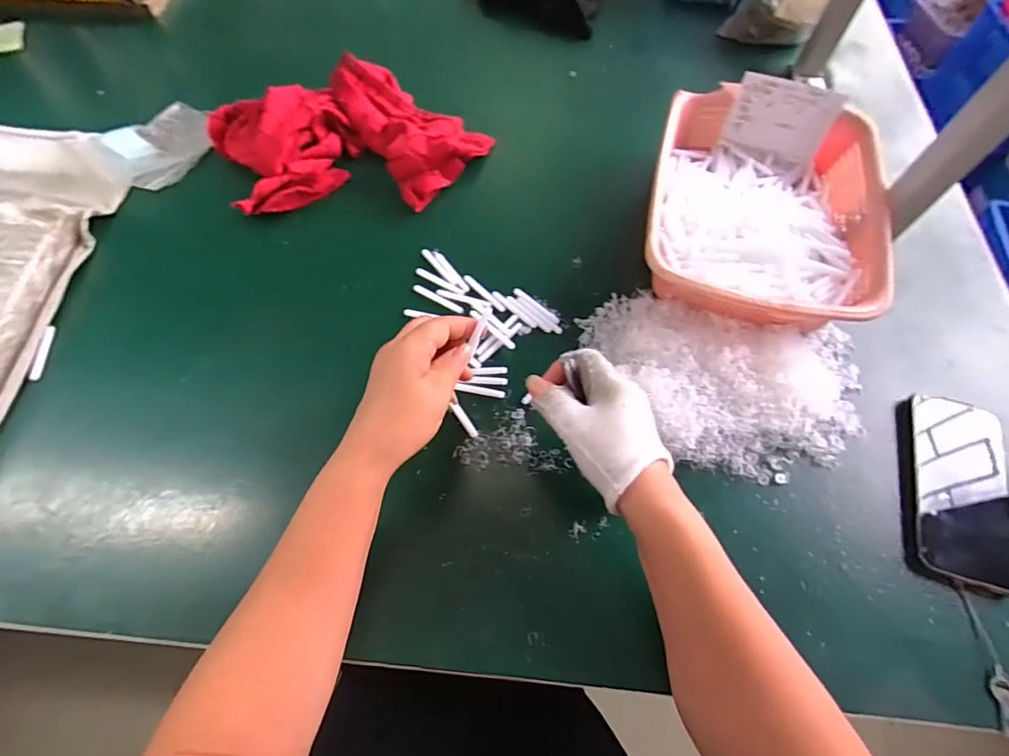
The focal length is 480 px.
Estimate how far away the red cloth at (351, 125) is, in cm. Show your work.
Endpoints: (211, 143), (494, 139)
Real span ≈ 33.6 cm
Apparent span = √((494 − 211)² + (143 − 139)²) = 283 px
Distance from the camera = focal length × real span / apparent span = 480 × 33.6 / 283 = 57.0 cm
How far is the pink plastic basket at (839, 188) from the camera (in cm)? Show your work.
Endpoints: (647, 212), (890, 212)
Real span ≈ 25.4 cm
Apparent span = 890 − 647 = 243 px
Distance from the camera = focal length × real span / apparent span = 480 × 25.4 / 243 = 50.2 cm
